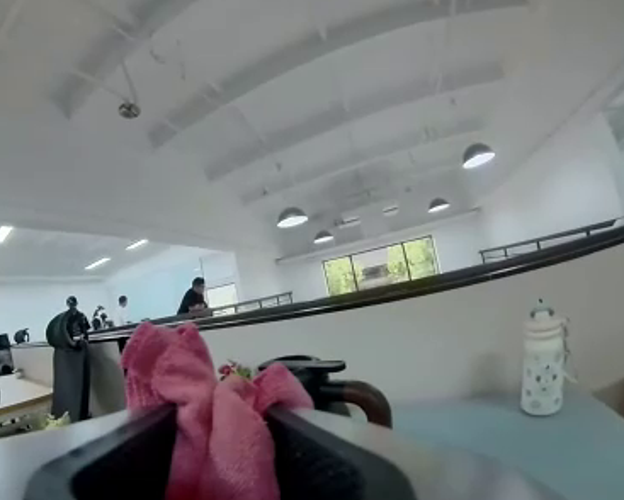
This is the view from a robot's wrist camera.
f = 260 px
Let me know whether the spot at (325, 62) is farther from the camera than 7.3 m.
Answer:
No.
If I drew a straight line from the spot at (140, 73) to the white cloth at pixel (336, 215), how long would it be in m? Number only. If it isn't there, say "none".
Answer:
none
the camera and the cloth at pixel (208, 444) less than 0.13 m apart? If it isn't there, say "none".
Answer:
Yes.
